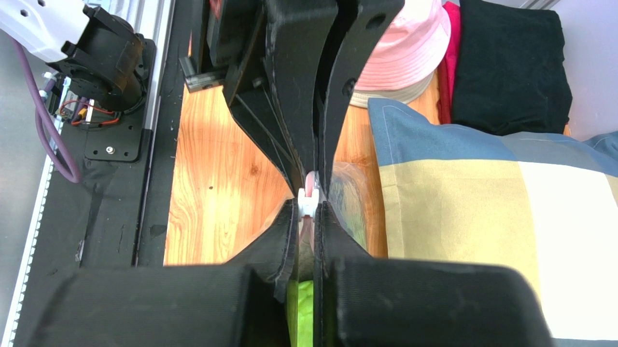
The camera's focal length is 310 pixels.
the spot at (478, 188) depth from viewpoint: 36.8 cm
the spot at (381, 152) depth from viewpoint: 42.9 cm
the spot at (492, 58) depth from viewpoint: 53.7 cm
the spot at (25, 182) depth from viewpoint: 41.1 cm
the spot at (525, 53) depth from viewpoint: 54.6 cm
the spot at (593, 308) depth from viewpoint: 33.3 cm
